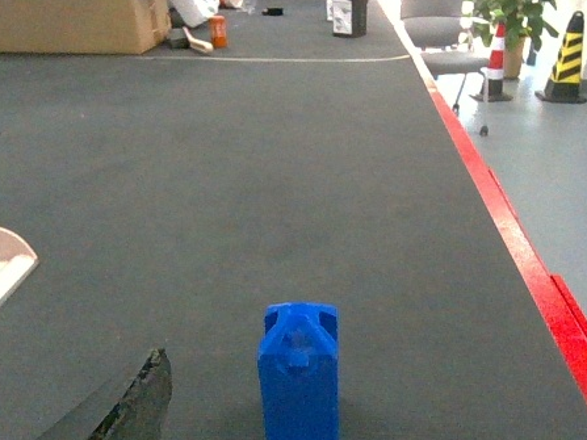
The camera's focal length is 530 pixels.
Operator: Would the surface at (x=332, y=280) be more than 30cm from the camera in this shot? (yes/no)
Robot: yes
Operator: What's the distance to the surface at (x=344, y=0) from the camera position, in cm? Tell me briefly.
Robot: In camera coordinates, the surface at (x=344, y=0) has a depth of 167.4cm.
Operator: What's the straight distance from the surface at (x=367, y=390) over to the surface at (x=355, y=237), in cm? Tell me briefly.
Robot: Taking depth into account, the surface at (x=367, y=390) and the surface at (x=355, y=237) are 23.5cm apart.
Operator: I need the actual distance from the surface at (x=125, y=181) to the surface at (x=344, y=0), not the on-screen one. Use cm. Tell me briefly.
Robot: Straight-line distance, the surface at (x=125, y=181) to the surface at (x=344, y=0): 119.9cm.
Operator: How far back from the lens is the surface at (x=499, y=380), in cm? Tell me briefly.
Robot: The depth of the surface at (x=499, y=380) is 37.5cm.
